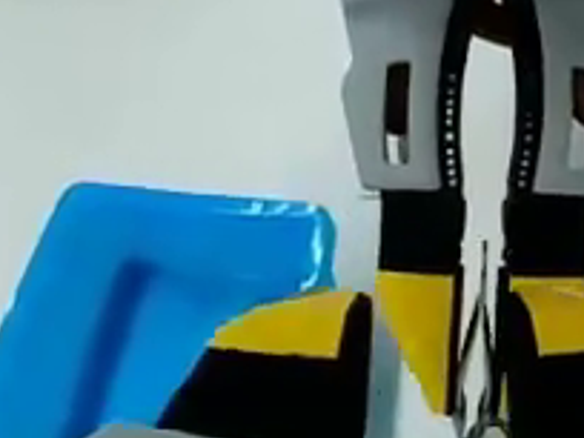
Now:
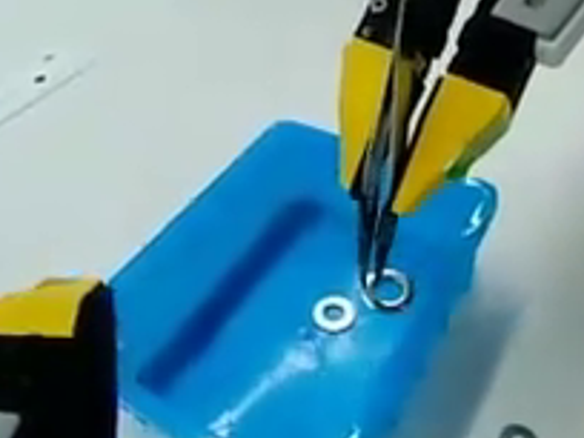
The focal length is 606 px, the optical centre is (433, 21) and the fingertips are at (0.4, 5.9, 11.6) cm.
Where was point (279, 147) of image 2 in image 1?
[79, 218]
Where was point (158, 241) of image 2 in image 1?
out of view
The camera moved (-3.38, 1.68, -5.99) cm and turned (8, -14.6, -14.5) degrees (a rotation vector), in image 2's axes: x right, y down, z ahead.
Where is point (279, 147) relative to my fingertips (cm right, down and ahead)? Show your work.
Same point in image 1: (79, 218)
Lens distortion: too large to triangulate
Estimated depth ~ 29.9 cm
Right of the camera ~ -7.9 cm
Down from the camera ~ 6.5 cm
From the fingertips = (right, down, depth) - fingertips = (-7.9, 6.5, 29.9) - (0.4, 5.9, 11.6) = (-8.3, 0.6, 18.3) cm
Between the fingers? no
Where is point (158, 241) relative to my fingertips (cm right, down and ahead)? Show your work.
Same point in image 1: out of view, so can't triangulate
Estimated depth ~ 22.4 cm
Right of the camera ~ -11.6 cm
Down from the camera ~ 9.3 cm
From the fingertips = (right, down, depth) - fingertips = (-11.6, 9.3, 22.4) - (0.4, 5.9, 11.6) = (-12.0, 3.4, 10.8) cm
Between the fingers? no
